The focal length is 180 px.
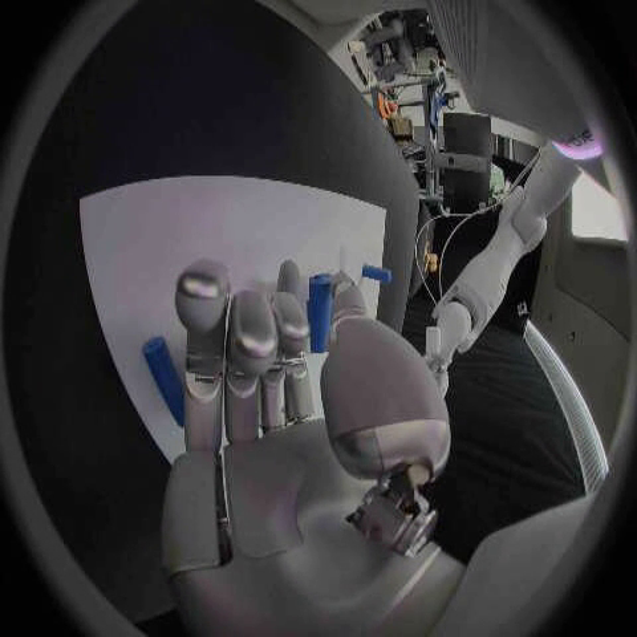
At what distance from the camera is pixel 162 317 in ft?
0.282

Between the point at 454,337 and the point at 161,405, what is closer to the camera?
the point at 161,405

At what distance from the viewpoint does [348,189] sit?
0.205 m

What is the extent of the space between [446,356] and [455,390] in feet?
3.741

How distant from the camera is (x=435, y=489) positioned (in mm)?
565

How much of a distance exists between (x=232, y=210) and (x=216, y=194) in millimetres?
15

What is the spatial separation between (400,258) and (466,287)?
0.621 ft

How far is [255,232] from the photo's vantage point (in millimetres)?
125

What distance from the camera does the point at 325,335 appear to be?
6.71 inches

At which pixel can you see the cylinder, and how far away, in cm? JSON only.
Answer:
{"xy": [319, 309], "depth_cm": 15.9}

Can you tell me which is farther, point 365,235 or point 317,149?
point 365,235

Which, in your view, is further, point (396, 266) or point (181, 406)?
point (396, 266)

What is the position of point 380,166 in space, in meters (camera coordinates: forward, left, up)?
(0.260, -0.117, 0.213)

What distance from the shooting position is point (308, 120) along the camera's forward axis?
133mm

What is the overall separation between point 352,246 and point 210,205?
181mm

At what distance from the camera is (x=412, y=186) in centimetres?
44.4

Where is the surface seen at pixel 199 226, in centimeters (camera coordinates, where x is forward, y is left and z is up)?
(9.4, 7.2, 4.6)

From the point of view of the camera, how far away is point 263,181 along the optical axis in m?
0.120
